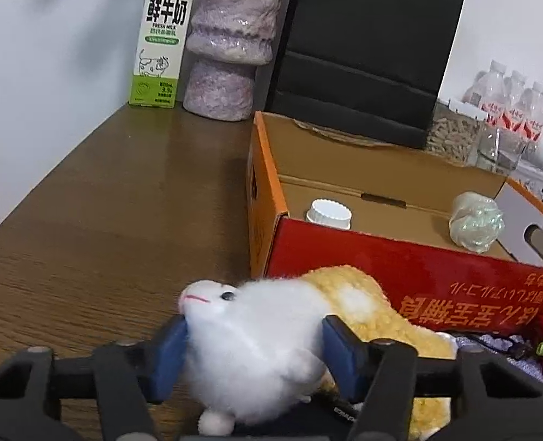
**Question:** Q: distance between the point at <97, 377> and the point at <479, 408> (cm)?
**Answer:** 8.1

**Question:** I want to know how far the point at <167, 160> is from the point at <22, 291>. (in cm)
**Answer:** 24.6

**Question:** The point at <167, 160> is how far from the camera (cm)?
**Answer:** 42.7

